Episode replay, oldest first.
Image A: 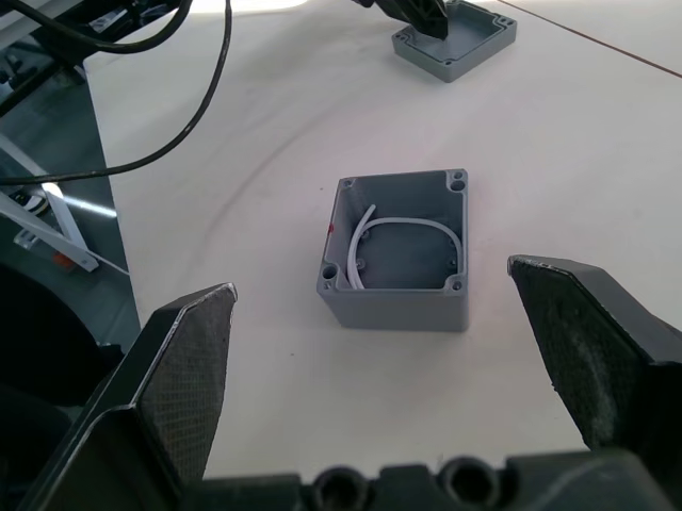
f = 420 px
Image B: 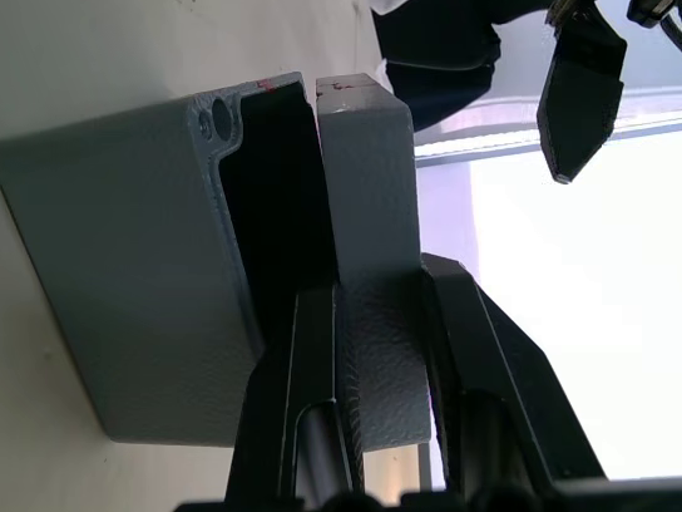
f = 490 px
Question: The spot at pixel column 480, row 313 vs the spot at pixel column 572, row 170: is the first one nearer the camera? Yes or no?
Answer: yes

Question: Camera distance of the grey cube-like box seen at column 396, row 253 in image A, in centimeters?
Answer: 23.8 centimeters

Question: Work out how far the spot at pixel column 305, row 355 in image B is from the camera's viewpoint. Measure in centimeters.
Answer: 7.5 centimeters

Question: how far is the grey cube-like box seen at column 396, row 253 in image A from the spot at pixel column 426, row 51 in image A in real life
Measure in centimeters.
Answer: 20.1 centimeters

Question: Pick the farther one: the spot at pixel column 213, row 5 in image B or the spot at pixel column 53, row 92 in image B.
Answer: the spot at pixel column 213, row 5 in image B

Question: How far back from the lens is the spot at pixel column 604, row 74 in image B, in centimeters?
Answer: 20.5 centimeters

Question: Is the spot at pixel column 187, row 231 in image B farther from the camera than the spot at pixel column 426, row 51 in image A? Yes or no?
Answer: no

